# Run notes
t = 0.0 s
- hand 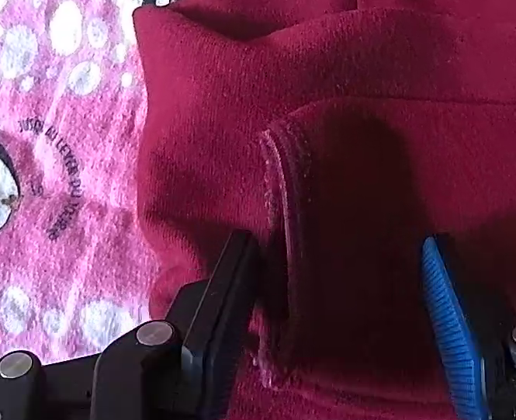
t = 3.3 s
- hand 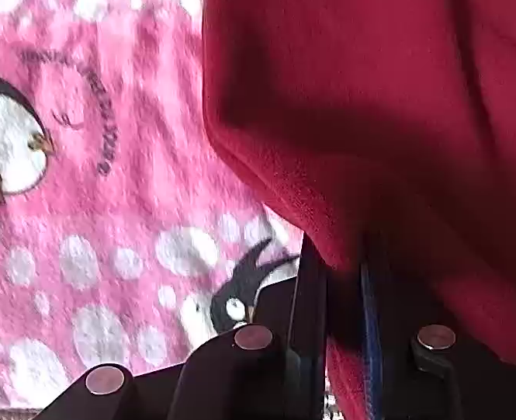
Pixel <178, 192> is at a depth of 155 millimetres.
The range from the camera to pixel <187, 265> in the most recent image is 153 millimetres.
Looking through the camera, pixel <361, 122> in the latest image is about 163 millimetres away.
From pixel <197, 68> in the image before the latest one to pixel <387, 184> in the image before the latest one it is 64 millimetres.
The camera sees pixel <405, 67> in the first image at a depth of 136 millimetres.
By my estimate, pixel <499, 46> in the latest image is 176 millimetres from the camera.
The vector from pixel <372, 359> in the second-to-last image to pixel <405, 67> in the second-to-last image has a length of 86 millimetres.
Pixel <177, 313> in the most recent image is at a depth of 150 millimetres.
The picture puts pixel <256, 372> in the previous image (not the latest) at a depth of 124 millimetres.
